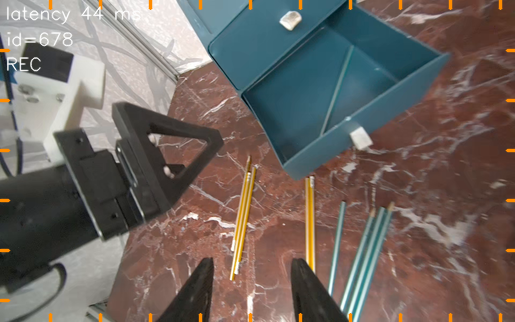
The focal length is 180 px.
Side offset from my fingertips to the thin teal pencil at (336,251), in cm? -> 12.3 cm right
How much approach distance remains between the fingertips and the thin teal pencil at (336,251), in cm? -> 12.1 cm
